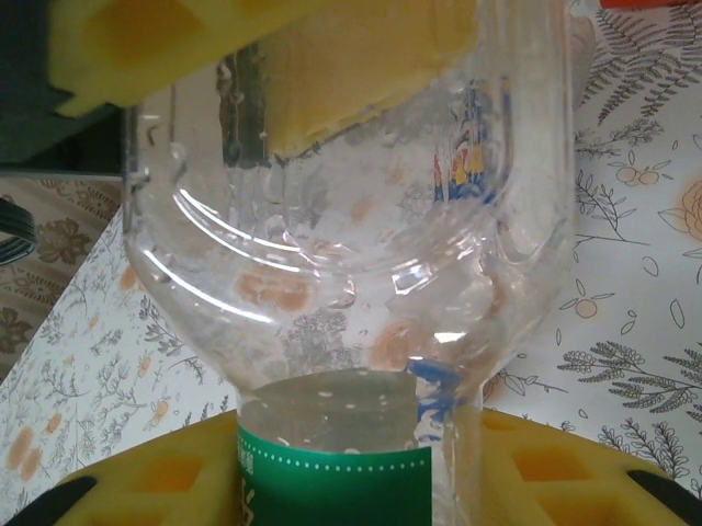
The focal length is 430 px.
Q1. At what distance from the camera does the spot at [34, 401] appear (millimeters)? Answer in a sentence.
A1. It's about 457 mm away.

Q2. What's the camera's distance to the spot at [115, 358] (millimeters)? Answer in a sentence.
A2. It's about 409 mm away.

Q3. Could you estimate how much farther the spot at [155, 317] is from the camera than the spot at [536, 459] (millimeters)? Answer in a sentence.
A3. The spot at [155, 317] is 333 mm farther back.

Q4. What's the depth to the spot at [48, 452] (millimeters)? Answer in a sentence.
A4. Its depth is about 396 mm.

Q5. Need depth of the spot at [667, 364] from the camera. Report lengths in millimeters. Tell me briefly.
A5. Maybe 175 mm.

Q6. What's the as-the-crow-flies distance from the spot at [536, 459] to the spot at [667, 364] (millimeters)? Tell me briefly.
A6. Somewhere around 144 mm.

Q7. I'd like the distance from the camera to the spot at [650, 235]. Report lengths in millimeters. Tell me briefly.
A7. 201 mm, roughly.

